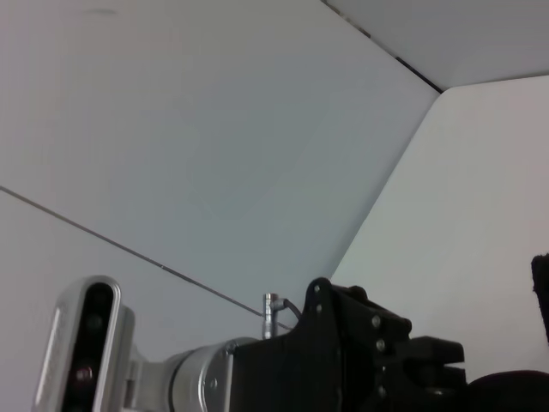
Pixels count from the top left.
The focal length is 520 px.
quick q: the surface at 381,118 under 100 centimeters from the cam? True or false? True
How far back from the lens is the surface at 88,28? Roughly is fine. Approximately 59 centimeters
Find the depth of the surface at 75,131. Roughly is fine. Approximately 61 centimeters
